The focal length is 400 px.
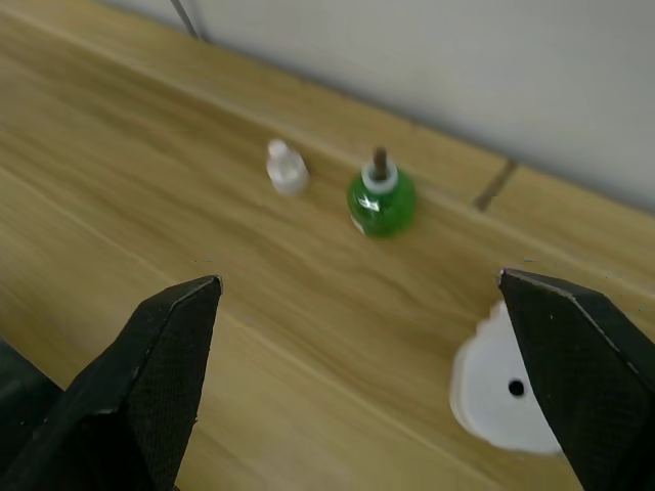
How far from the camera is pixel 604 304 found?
0.073m

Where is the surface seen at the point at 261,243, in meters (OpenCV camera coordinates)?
(-0.051, 0.001, 0.305)

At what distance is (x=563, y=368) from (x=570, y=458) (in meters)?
0.018

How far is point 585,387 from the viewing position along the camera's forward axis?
68 millimetres

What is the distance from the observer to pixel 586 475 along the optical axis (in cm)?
7.0

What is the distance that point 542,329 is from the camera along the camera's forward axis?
3.22 inches

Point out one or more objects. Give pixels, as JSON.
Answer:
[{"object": "little white cap", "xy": [286, 168]}]

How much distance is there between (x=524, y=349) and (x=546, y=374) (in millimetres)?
11

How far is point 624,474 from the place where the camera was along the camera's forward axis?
0.062 meters

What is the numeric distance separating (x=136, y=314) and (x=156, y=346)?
0.014 metres

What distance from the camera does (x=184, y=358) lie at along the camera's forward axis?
0.247 feet

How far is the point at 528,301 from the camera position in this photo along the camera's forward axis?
0.089 metres

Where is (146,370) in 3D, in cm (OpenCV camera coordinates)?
(-2.8, 2.0, 6.2)

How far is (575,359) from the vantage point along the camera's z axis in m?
0.070
